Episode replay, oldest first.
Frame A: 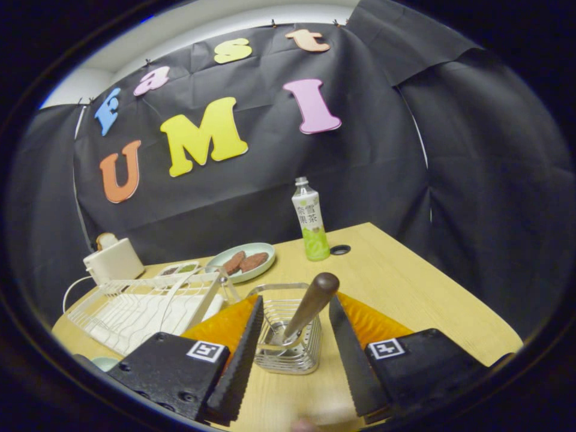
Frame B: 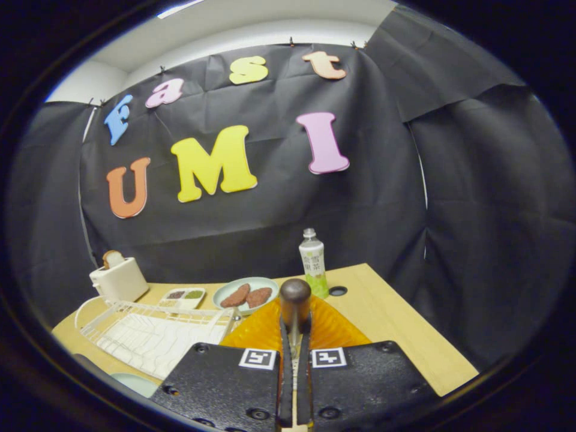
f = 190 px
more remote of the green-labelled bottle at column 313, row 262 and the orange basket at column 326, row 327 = The green-labelled bottle.
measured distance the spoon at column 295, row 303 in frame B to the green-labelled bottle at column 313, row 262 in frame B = 339mm.
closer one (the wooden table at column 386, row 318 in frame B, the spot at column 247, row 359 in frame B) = The spot at column 247, row 359 in frame B.
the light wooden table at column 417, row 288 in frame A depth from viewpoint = 210mm.
